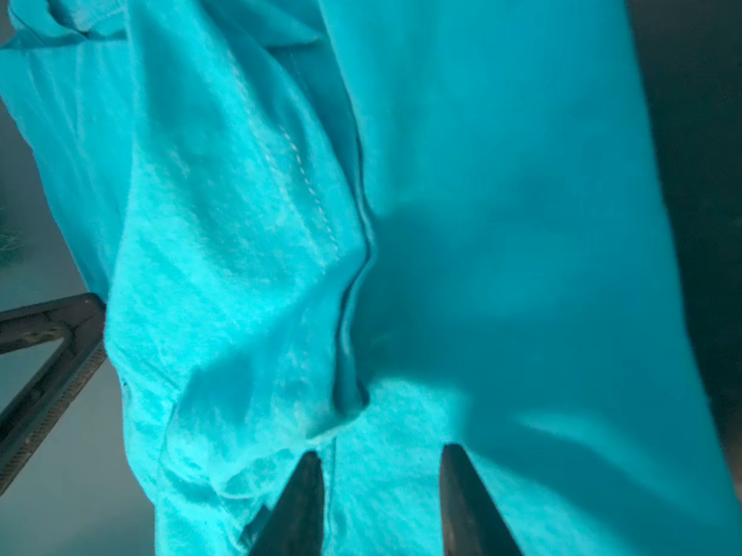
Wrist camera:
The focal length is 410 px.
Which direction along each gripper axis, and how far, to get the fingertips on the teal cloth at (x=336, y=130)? Left: 0.6 cm, then up: 6.8 cm, then forward: 3.2 cm.
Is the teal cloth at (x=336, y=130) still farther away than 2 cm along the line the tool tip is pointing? Yes.
